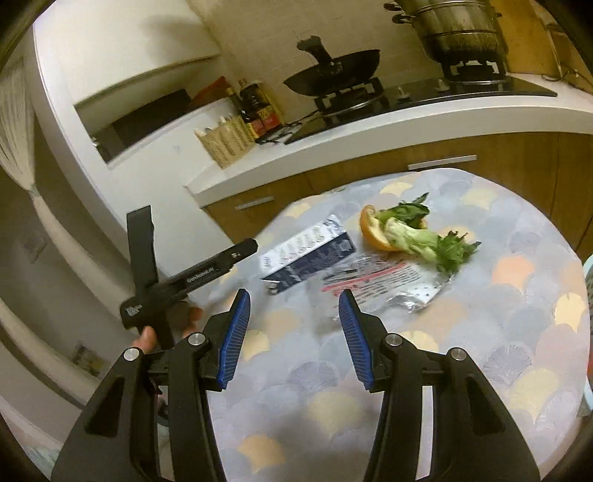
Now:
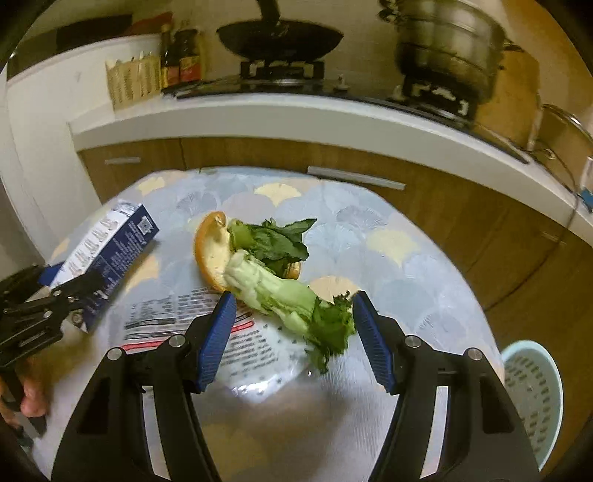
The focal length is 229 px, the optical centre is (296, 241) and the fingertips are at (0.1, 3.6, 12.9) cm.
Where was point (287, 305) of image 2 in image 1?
[422, 243]
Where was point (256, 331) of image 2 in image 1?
[407, 267]
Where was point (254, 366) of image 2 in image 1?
[409, 281]
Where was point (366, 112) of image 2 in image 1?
[431, 112]
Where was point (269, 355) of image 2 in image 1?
[416, 275]
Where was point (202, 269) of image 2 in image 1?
[369, 240]
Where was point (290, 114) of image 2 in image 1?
[382, 132]
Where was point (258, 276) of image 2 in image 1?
[403, 229]
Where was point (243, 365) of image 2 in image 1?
[402, 282]
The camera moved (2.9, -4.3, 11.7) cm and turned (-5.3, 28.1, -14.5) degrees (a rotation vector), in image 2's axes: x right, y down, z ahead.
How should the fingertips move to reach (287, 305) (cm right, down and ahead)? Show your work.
Same point in image 1: (422, 243)
Lens distortion: significant, but it mostly cancels in the depth
With the camera's turn undone = (422, 243) rotated by (5.3, -28.1, 14.5) degrees = (299, 237)
Disparity in y = 237 − 305 = -68 px
Pixels from centre = 237 − 241 = -4 px
Depth = (focal length × move down − pixels from centre × move ahead) ÷ disparity = (229 × (-4.3) − (-4) × 11.7) ÷ (-68) = (-984.7 − (-46.8)) ÷ (-68) = -937.9 ÷ (-68) = 13.8 cm
Right of the camera = (x − centre x) × depth ÷ focal length = (287 − 296) × 13.8 ÷ 229 = -0.5 cm
Down from the camera = (y − centre y) × depth ÷ focal length = (305 − 241) × 13.8 ÷ 229 = 3.9 cm
Offset = (right, down, depth) − fingertips = (-0.5, 3.9, 13.8) − (0.1, 3.6, 12.9) = (-0.6, 0.3, 0.9) cm
Between the fingers? maybe
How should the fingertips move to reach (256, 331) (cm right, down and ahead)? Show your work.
Same point in image 1: (407, 267)
Lens distortion: small
With the camera's turn undone = (407, 267) rotated by (5.3, -28.1, 14.5) degrees = (281, 255)
Disparity in y = 255 − 331 = -76 px
Pixels from centre = 255 − 241 = 14 px
Depth = (focal length × move down − pixels from centre × move ahead) ÷ disparity = (229 × (-4.3) − 14 × 11.7) ÷ (-76) = (-984.7 − 163.8) ÷ (-76) = -1148.5 ÷ (-76) = 15.1 cm
Right of the camera ≈ -2.8 cm
Down from the camera ≈ 6.3 cm
Offset = (right, down, depth) − fingertips = (-2.8, 6.3, 15.1) − (0.1, 3.6, 12.9) = (-2.9, 2.7, 2.2) cm
Between the fingers? no
